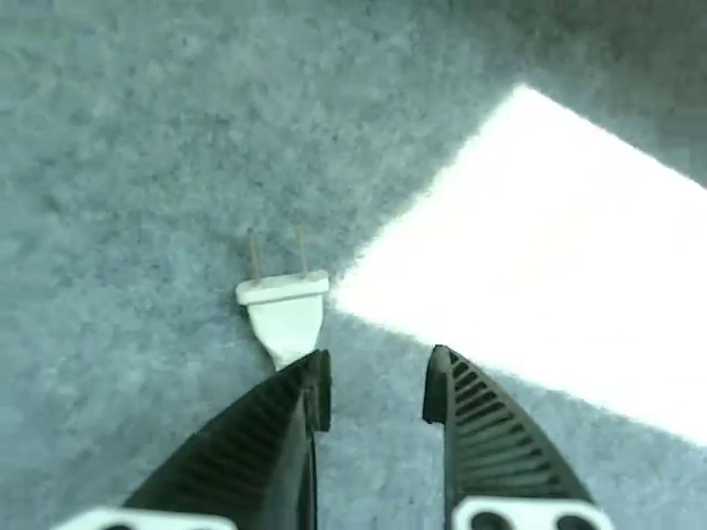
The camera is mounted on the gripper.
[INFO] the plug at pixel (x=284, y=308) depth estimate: 13.3 centimetres
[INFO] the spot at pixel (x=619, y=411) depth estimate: 18.7 centimetres
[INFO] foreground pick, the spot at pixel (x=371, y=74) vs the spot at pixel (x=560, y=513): the spot at pixel (x=560, y=513)
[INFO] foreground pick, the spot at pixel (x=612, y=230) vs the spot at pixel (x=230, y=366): the spot at pixel (x=230, y=366)
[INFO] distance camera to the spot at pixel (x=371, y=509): 15.5 centimetres
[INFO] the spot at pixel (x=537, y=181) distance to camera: 17.2 centimetres
